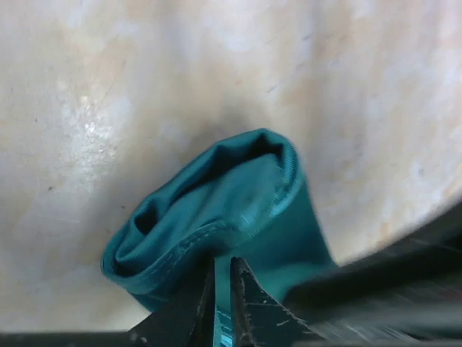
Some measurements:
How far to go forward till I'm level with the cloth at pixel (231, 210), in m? 0.006
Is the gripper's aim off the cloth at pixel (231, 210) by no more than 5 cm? Yep
